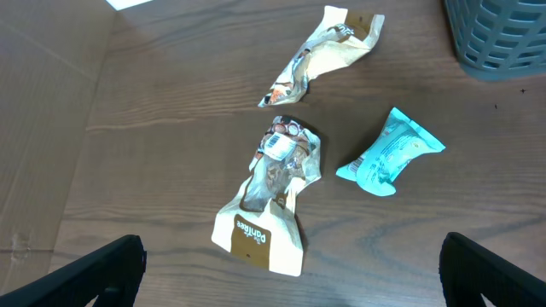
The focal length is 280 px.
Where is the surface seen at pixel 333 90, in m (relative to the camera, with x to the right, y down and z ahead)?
(0.095, -0.103, 0.452)

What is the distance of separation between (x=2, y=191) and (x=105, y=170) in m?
0.156

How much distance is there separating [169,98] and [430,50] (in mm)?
478

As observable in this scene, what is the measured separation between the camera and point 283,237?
363mm

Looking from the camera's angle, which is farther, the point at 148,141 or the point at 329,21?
the point at 148,141

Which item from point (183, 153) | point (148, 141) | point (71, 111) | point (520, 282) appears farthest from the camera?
point (71, 111)

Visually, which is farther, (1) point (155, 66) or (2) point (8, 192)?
(1) point (155, 66)

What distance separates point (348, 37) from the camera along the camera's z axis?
40.5 centimetres

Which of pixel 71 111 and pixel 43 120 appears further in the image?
pixel 71 111

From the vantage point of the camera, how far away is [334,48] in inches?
16.62

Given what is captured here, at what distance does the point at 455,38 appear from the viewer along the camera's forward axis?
380mm

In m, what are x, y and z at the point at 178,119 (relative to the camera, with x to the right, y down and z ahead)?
(-0.187, -0.066, 0.538)

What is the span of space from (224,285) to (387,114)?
1.152 feet

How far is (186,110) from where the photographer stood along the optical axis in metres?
0.539

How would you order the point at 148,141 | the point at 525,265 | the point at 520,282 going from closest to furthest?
1. the point at 520,282
2. the point at 525,265
3. the point at 148,141

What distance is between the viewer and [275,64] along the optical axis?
0.505 meters

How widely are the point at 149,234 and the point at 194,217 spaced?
3.67 inches

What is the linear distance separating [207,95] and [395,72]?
13.13 inches

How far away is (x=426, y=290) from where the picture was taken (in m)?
0.331

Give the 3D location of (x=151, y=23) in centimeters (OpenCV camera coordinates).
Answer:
(-29.6, -31.3, 65.9)

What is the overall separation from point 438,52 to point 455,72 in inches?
1.62

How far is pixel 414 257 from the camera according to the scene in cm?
34.5

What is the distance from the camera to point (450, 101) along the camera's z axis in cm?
38.8
